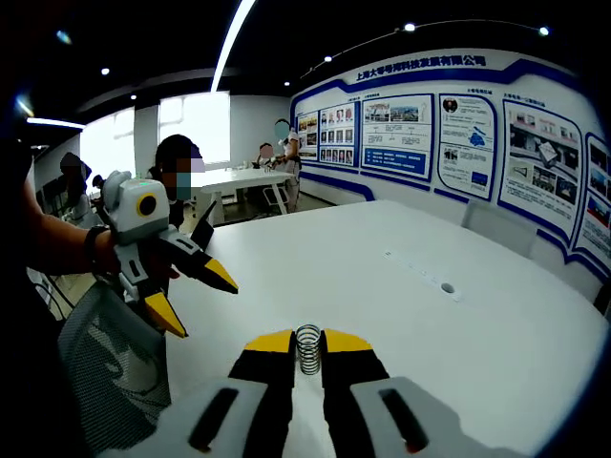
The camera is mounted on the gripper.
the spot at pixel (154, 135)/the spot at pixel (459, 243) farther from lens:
spot at pixel (154, 135)
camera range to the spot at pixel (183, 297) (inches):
14.8
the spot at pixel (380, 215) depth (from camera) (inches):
36.0
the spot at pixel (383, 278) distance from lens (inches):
18.1
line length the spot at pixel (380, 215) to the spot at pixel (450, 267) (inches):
18.7
